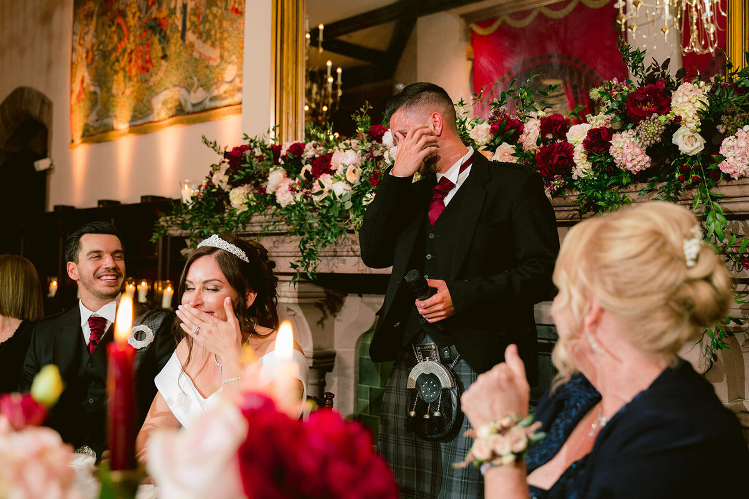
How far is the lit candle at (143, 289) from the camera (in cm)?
577.3
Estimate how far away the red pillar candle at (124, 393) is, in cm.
74.0
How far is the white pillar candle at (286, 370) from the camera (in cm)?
72.1
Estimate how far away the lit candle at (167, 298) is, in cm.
491.0
